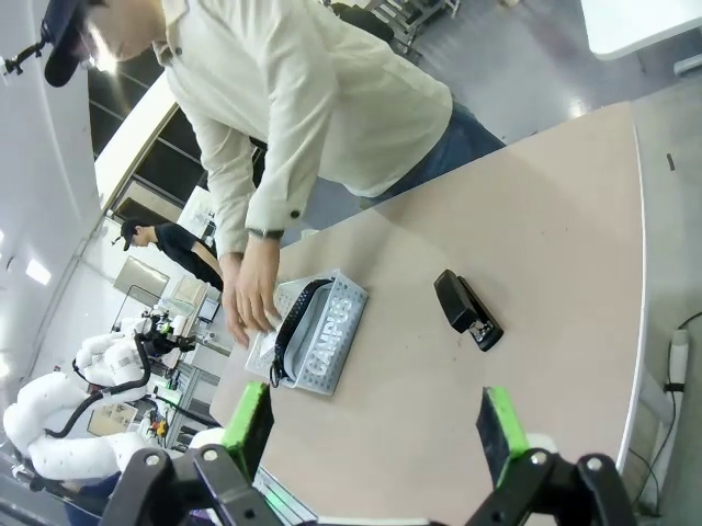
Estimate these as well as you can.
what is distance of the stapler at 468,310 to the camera Its depth is about 40.6 centimetres.
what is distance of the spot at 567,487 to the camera Its depth is about 8.4 centimetres.
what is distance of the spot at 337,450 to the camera Its depth is about 55.9 centimetres.
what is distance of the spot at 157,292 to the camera Its depth is about 585.3 centimetres.
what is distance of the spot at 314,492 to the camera Its depth is about 54.9 centimetres.
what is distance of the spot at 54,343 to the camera Its depth is about 456.6 centimetres.
